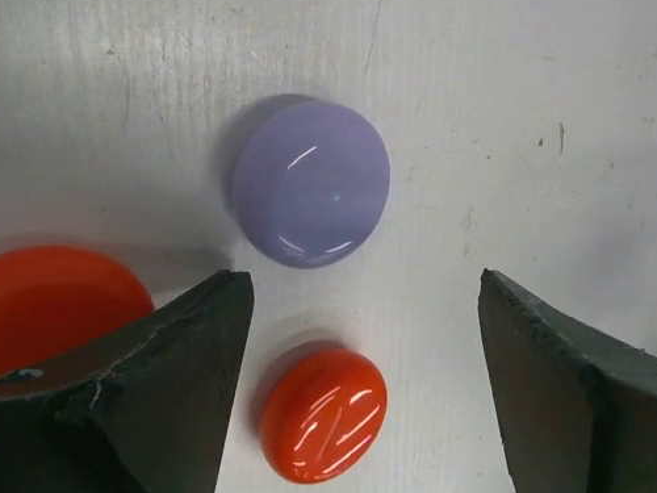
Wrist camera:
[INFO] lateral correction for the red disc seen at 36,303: left
